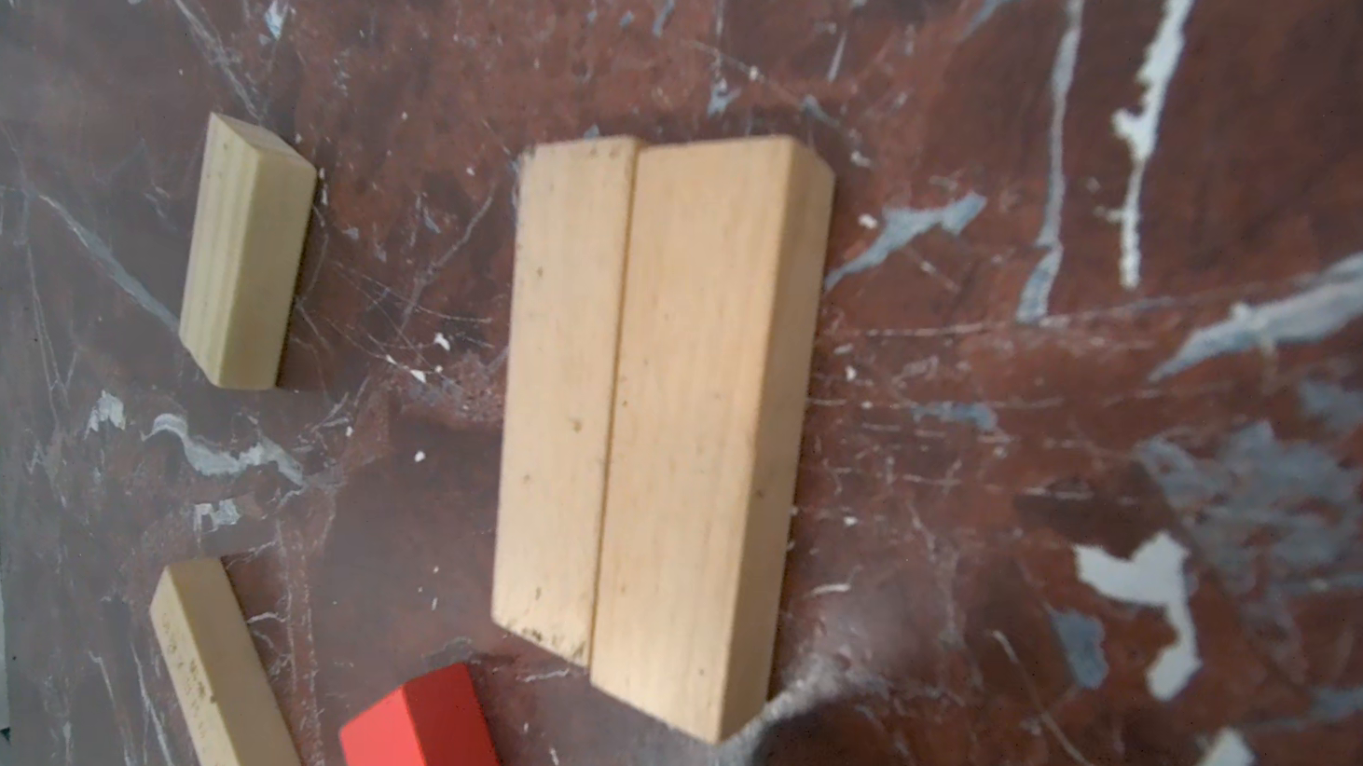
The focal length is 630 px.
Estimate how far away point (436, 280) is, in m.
0.139
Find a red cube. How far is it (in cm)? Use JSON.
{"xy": [419, 751], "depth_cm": 12.5}
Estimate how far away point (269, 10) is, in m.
0.171
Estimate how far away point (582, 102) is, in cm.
11.3
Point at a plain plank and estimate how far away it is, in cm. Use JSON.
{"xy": [730, 199], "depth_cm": 8.1}
